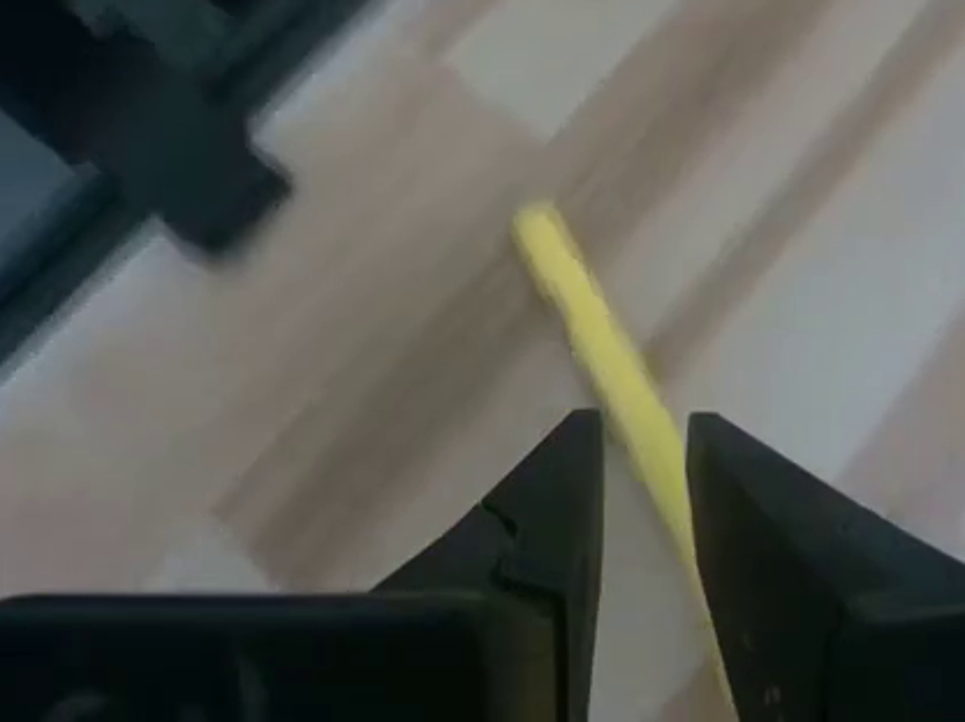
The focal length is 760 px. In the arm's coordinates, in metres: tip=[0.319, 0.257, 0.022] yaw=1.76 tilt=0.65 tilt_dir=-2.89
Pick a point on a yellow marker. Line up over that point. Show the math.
Yellow marker: pixel (605, 350)
Spot straight below the gripper: (639, 461)
Error right in the image ≈ -0.006 m
Error up in the image ≈ 0.021 m
Image right, in the arm's axes = (cos(yaw), sin(yaw)) = (cos(1.76), sin(1.76)) = (-0.188, 0.982)
Image up, in the arm's axes = (-sin(yaw), cos(yaw)) = (-0.982, -0.188)
Move = error right × image right + error up × image up = -0.006 × (-0.188, 0.982) + 0.021 × (-0.982, -0.188) = (-0.019, -0.010) m
Goal = tip + move = (0.319, 0.257) + (-0.019, -0.010) = (0.300, 0.247) m
Length of the move = √((-0.019)² + (-0.010)²) = 0.021 m
Lined up to begin with (within 0.02 m)? 0.021 ≥ 0.02, so no
